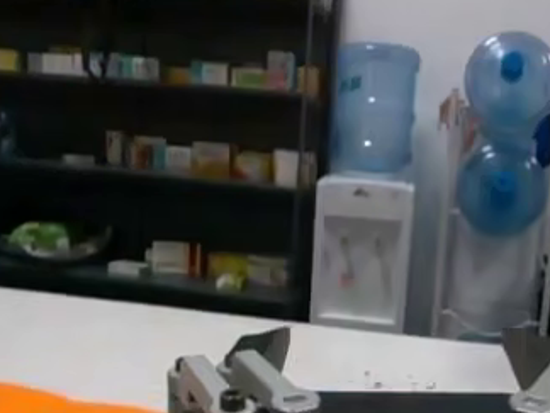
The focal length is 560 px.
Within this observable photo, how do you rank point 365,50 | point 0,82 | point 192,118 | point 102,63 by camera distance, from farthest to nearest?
1. point 0,82
2. point 192,118
3. point 102,63
4. point 365,50

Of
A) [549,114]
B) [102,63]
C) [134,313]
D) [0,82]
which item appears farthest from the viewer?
[0,82]

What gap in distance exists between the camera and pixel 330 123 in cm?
197.7

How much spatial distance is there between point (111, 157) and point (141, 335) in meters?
1.63

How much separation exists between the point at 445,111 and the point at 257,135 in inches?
29.12

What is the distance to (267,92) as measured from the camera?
1.88 meters

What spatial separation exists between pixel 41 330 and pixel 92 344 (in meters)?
0.08

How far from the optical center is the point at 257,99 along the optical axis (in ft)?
6.84

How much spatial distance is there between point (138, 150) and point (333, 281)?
92.2cm

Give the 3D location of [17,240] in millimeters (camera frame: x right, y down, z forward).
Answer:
(-890, 120, 2155)

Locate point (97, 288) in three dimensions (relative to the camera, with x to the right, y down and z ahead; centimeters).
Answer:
(-62.2, 29.2, 214.3)

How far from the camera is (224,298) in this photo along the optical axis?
6.202ft

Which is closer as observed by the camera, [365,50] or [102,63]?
[365,50]

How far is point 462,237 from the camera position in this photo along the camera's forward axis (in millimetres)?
1896

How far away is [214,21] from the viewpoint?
2.06 m

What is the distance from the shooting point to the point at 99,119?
2.29 metres

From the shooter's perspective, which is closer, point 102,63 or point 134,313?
point 134,313

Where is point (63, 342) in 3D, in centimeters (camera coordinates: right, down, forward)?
(-23.6, 15.5, 68.5)

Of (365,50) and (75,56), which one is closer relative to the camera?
(365,50)

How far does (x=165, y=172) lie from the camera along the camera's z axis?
2.03 metres

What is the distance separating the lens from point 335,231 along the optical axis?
167.7cm

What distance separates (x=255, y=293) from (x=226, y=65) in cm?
77.4

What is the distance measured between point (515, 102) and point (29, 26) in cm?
181.0
